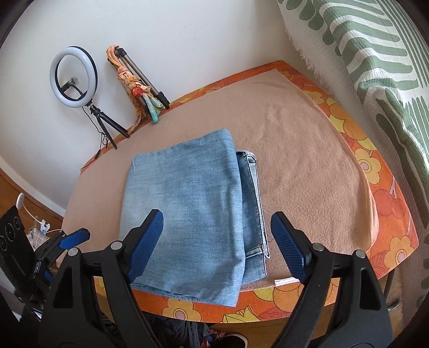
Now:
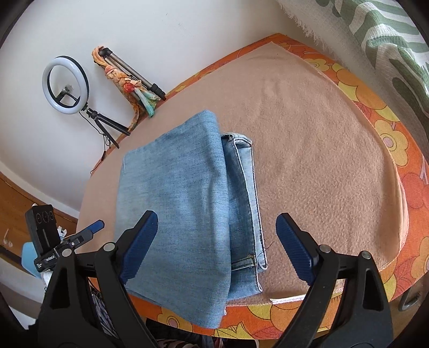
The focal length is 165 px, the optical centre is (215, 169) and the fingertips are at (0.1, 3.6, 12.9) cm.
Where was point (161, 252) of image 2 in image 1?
[179, 246]
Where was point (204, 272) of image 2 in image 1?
[221, 260]
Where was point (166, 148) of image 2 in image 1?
[183, 156]
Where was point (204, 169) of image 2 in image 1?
[222, 177]
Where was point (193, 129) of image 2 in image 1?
[212, 143]
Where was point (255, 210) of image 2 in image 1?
[261, 212]
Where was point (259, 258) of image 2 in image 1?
[264, 249]
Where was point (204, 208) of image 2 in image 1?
[223, 208]
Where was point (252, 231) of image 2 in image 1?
[260, 227]
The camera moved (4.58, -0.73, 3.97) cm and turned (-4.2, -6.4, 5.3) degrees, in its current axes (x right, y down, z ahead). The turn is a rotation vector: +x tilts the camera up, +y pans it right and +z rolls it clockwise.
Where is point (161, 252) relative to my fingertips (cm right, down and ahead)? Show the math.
In image 1: (179, 246)
Lens distortion: too large to triangulate
Depth by eye ≈ 16.5 cm
Right of the camera ≈ -6.1 cm
Down from the camera ≈ 9.6 cm
From the fingertips = (right, down, depth) − fingertips = (-6.1, 9.6, 16.5) − (0.1, 3.6, 12.9) = (-6.2, 6.0, 3.6) cm
Is that point where the fingertips would close? no
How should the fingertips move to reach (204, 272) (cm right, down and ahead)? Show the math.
In image 1: (221, 260)
Lens distortion: too large to triangulate
Depth by eye ≈ 12.9 cm
Right of the camera ≈ -1.0 cm
Down from the camera ≈ 9.5 cm
From the fingertips = (right, down, depth) − fingertips = (-1.0, 9.5, 12.9) − (0.1, 3.6, 12.9) = (-1.1, 5.9, 0.0) cm
Is that point where the fingertips would close? no
